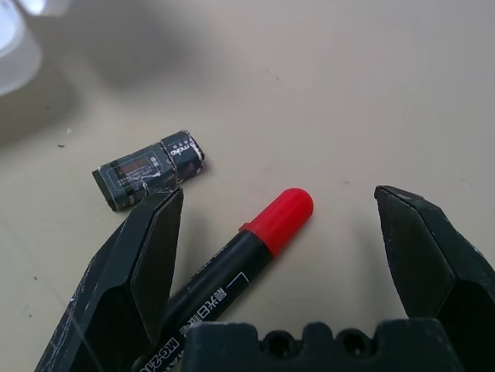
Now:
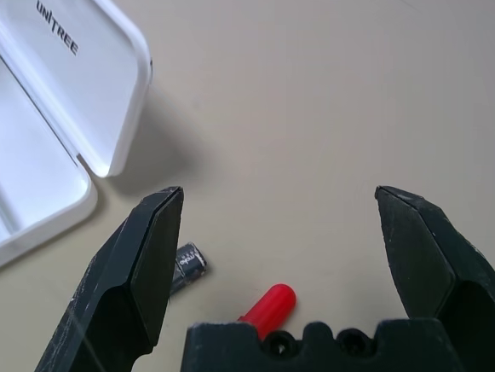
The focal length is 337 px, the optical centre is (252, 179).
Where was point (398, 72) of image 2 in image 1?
out of view
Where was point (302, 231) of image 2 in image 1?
[322, 131]
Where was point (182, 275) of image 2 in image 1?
[173, 168]
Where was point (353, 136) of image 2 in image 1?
[388, 25]
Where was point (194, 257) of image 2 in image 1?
[189, 147]
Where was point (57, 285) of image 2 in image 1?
[9, 173]
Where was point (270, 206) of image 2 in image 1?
[284, 97]
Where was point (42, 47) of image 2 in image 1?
out of view
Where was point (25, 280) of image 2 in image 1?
out of view
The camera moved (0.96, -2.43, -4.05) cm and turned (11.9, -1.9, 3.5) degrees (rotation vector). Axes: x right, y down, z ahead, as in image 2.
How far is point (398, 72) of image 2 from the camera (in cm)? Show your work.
In image 1: out of view, so can't triangulate
Depth: about 33.0 cm
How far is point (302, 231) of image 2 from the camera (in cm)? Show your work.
In image 1: (322, 131)
Lens distortion: small
With the camera's turn undone = (322, 131) rotated by (-11.9, 1.9, -3.5) degrees = (332, 197)
Shift in y = 197 - 231 = -34 px
Pixels from centre = 197 - 179 = 18 px
Depth = (focal length * move down - pixels from centre * move ahead) / shift = (337 * (-2.43) - 18 * (-4.05)) / (-34) = (-818.91 - (-72.9)) / (-34) = -746.01 / (-34) = 21.9 cm
